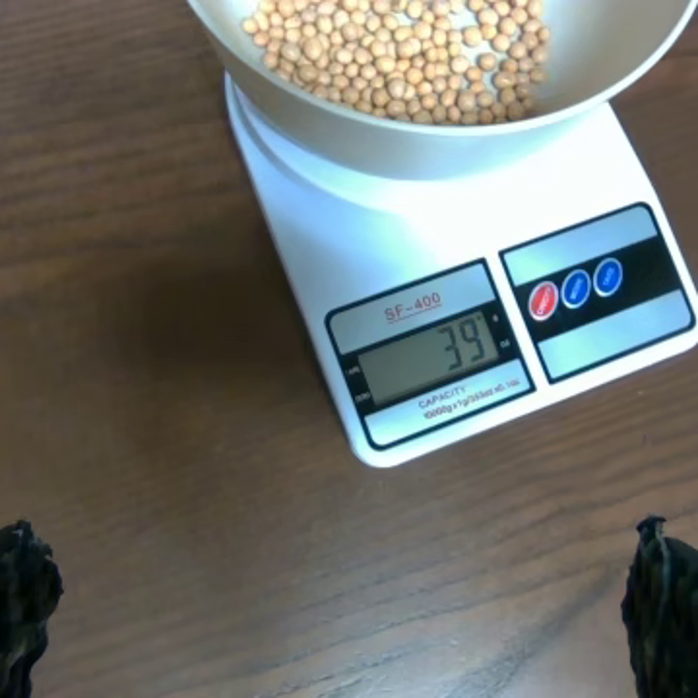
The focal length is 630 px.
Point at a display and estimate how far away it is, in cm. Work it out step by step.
Location: (446, 349)
Endpoints: (367, 381), (489, 334)
Apparent size = √((489 - 367)² + (381 - 334)²) = 131 px
Actual size ≈ 5.0 cm
Depth = focal length × actual size / apparent size = 630 × 5.0 / 131 = 24.0 cm
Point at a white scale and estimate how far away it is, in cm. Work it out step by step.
Location: (493, 287)
Endpoints: (289, 281), (630, 148)
Apparent size = √((630 - 289)² + (281 - 148)²) = 366 px
Actual size ≈ 15.1 cm
Depth = focal length × actual size / apparent size = 630 × 15.1 / 366 = 26.0 cm
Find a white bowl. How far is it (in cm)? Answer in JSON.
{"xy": [615, 35], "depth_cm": 21.4}
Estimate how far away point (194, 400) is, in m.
0.248
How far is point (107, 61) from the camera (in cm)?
28.1
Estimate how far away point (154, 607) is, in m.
0.230
